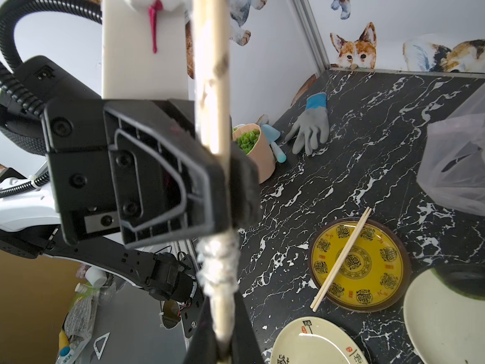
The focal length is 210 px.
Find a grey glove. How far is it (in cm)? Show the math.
Position in the image: (312, 120)
Edge pixels: (297, 153), (326, 104)
Span in pixels = √((326 - 297)² + (153 - 104)²) = 57 px
Real span ≈ 17.0 cm
Depth = focal length · real span / span in pixels = 210 · 17.0 / 57 = 62.6 cm
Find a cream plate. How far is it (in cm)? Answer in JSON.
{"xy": [312, 342], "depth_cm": 34.3}
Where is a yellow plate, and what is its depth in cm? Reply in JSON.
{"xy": [369, 284], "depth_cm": 34.0}
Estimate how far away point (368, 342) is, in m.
0.31
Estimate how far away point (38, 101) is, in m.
0.13
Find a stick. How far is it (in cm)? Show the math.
Position in the image: (335, 269)
Edge pixels: (312, 309), (370, 208)
Span in pixels = √((370 - 312)² + (309 - 208)²) = 116 px
Real span ≈ 19.3 cm
Depth = focal length · real span / span in pixels = 210 · 19.3 / 116 = 34.9 cm
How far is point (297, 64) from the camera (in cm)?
74.1
